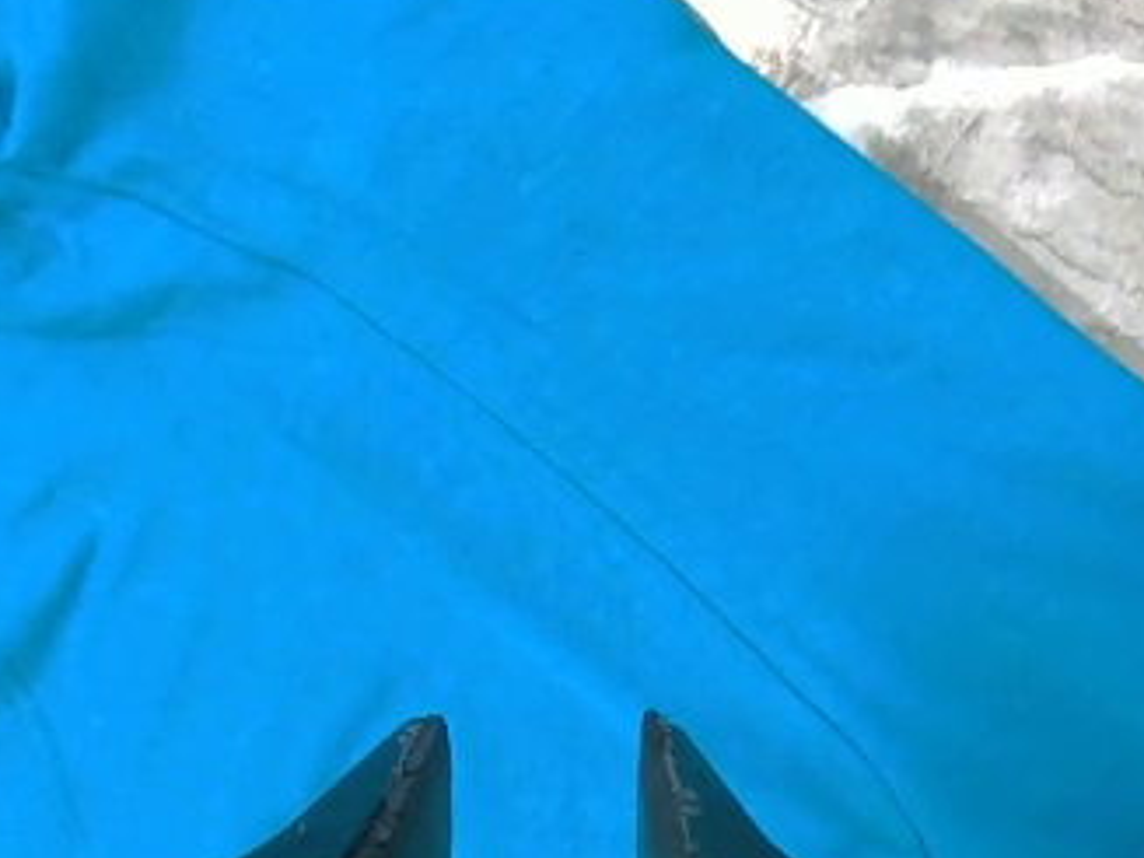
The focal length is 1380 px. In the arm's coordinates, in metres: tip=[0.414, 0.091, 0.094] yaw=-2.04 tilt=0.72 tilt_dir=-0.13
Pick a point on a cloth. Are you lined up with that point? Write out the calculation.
Cloth: pixel (127, 292)
Where the gripper would land if lowered straight down: (693, 607)
Gap right in the picture ≈ -0.101 m
Gap up in the picture ≈ 0.050 m
Picture right, in the arm's axes = (cos(yaw), sin(yaw)) = (cos(-2.04), sin(-2.04)) = (-0.452, -0.892)
Picture up, in the arm's axes = (-sin(yaw), cos(yaw)) = (0.892, -0.452)
Move = gap right × picture right + gap up × picture up = -0.101 × (-0.452, -0.892) + 0.050 × (0.892, -0.452) = (0.090, 0.067) m
New position = tip + move = (0.414, 0.091) + (0.090, 0.067) = (0.504, 0.158) m
Distance to move = √(0.090² + 0.067²) = 0.112 m
Lined up (within 0.02 m)? 0.112 ≥ 0.02, so no
